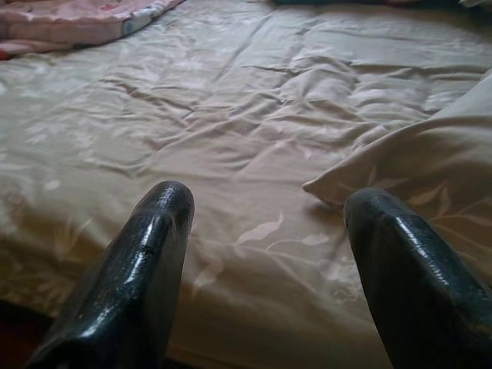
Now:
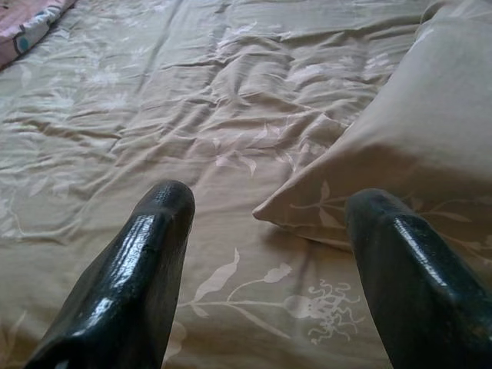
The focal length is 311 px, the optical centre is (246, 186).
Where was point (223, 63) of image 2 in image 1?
[295, 73]
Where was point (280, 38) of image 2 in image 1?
[351, 63]
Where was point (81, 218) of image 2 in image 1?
[150, 162]
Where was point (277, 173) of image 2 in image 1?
[329, 163]
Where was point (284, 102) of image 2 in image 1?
[345, 111]
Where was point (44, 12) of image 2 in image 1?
[151, 7]
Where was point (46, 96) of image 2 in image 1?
[138, 69]
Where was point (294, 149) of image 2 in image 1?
[348, 149]
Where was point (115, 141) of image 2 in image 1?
[189, 112]
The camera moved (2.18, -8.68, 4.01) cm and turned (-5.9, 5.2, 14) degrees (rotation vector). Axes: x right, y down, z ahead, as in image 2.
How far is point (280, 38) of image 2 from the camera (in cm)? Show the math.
In image 1: (351, 63)
Lens distortion: small
With the camera's turn undone = (351, 63) rotated by (5.9, -5.2, -14) degrees = (288, 8)
Parallax in y = 8 - 38 = -30 px
Pixels from centre = 8 - 186 = -178 px
Depth = (focal length * move down - pixels from centre * move ahead) / parallax = (311 * (-8.68) - (-178) * 4.01) / (-30) = (-2699.48 - (-713.78)) / (-30) = -1985.7 / (-30) = 66.2 cm
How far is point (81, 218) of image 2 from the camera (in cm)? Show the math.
In image 1: (150, 162)
Lens distortion: small
With the camera's turn undone = (150, 162) rotated by (5.9, -5.2, -14) degrees = (110, 157)
Parallax in y = 157 - 218 = -61 px
Pixels from centre = 157 - 186 = -29 px
Depth = (focal length * move down - pixels from centre * move ahead) / parallax = (311 * (-8.68) - (-29) * 4.01) / (-61) = (-2699.48 - (-116.29)) / (-61) = -2583.19 / (-61) = 42.3 cm
